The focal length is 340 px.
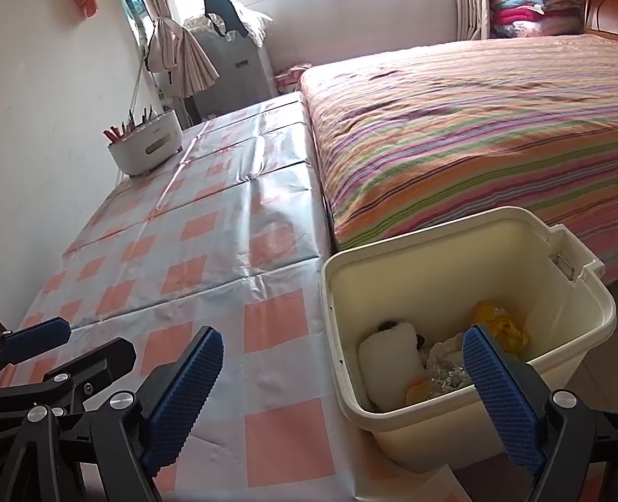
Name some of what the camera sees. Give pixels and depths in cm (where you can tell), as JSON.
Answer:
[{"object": "cream bin", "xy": [471, 257], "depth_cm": 25.8}, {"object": "striped bed", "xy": [531, 131], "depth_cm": 33.0}, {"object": "yellow wrapper", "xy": [499, 322]}]

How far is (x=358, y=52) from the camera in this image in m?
2.402

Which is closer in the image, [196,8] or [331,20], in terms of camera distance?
[196,8]

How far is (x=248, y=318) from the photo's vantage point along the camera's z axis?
0.221 m

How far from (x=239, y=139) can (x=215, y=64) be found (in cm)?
167.3

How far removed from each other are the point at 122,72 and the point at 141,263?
4.592ft

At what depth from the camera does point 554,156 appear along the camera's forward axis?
33.4 centimetres

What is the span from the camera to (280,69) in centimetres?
245.6

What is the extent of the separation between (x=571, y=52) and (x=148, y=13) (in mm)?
1997

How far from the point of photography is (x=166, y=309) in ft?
0.835

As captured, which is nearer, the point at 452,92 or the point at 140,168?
the point at 452,92

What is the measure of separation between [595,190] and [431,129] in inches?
10.82

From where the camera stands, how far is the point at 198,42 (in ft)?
5.132

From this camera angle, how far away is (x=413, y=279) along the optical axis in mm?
267

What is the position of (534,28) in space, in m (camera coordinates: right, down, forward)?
(1.545, -1.583, 1.572)

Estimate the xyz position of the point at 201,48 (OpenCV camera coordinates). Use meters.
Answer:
(-0.637, -1.135, 1.592)

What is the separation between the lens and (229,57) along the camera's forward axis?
1.869 meters

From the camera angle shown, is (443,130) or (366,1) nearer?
(443,130)
